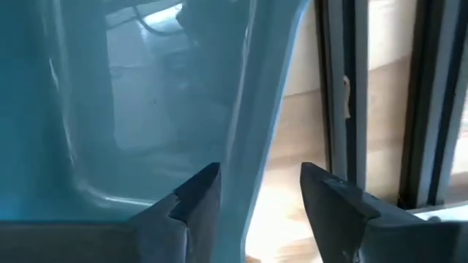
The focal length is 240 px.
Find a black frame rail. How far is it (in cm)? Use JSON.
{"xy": [341, 14], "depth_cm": 12.2}
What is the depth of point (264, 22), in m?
0.131
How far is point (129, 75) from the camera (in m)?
0.145
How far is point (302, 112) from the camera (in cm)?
15.5
